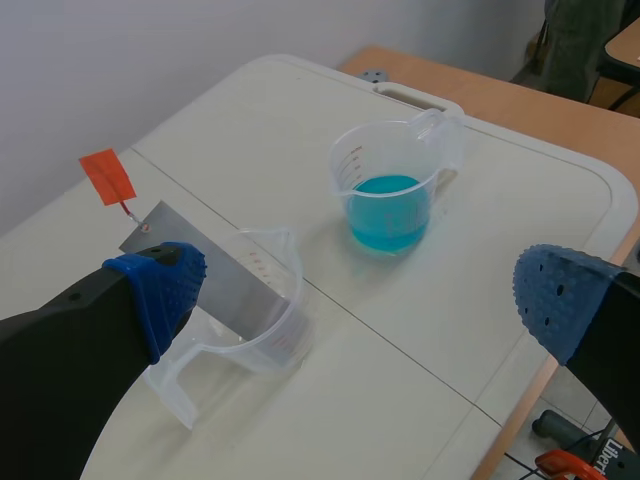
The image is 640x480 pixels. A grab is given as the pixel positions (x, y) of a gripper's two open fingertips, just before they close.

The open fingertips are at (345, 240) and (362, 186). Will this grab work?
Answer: Yes

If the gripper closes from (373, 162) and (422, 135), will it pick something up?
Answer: No

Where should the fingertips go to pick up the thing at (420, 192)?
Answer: [[338, 223], [436, 182]]

